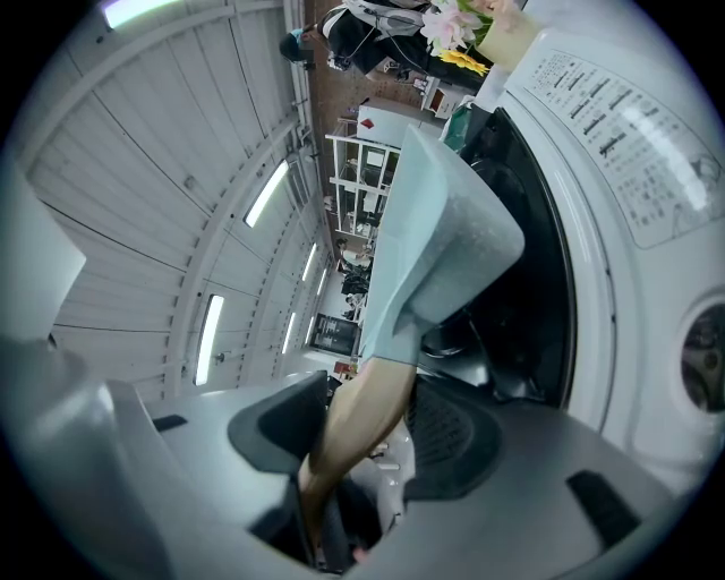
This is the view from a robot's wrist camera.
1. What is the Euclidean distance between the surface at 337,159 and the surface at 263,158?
4.0 ft.
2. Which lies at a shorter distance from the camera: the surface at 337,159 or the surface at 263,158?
The surface at 263,158.
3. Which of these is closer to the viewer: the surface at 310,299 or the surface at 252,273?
The surface at 252,273.
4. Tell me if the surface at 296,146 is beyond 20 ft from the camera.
Nope.
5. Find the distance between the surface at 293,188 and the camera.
10.5 ft.
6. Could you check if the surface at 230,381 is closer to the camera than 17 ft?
Yep.
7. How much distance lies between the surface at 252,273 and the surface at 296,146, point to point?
8.5 ft.
